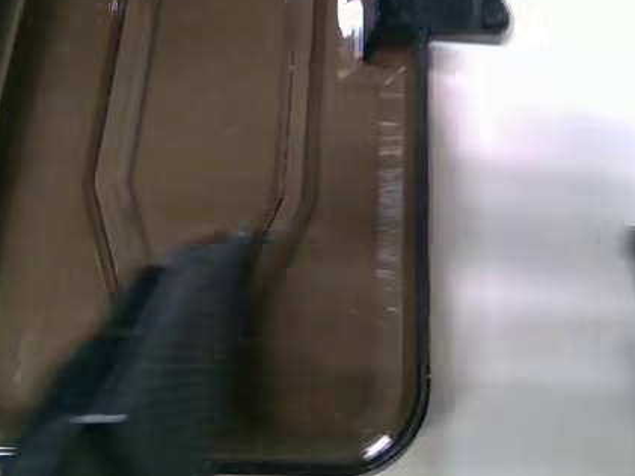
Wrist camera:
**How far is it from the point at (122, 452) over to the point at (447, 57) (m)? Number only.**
0.10

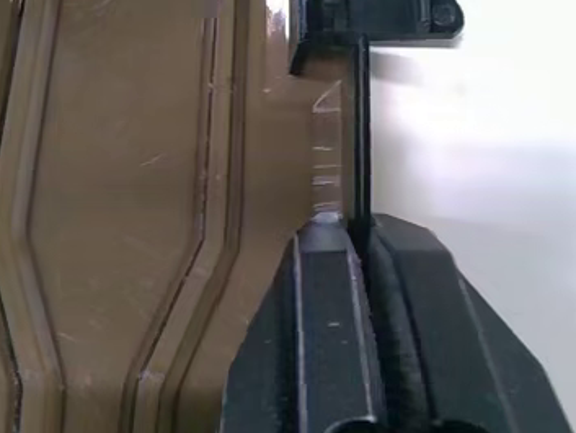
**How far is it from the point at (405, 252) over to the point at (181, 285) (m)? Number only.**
0.04

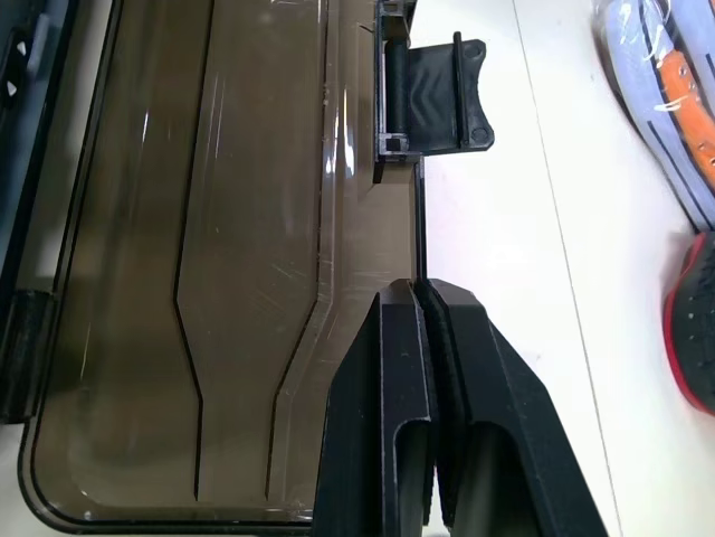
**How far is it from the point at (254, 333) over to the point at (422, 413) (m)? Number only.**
0.07

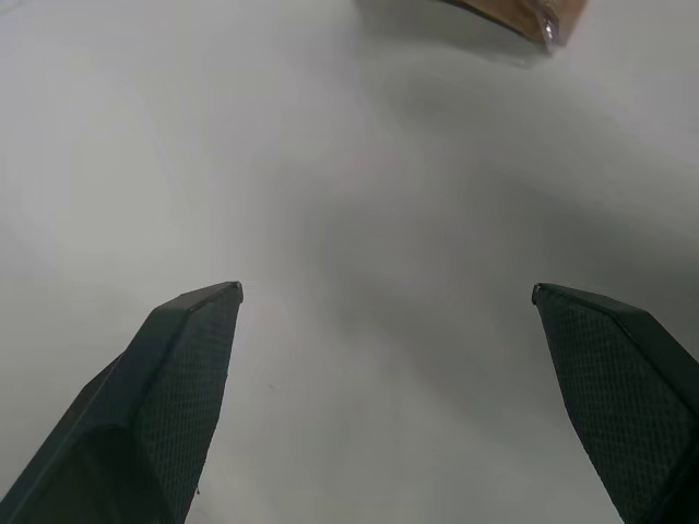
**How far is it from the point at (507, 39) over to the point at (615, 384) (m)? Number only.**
0.18

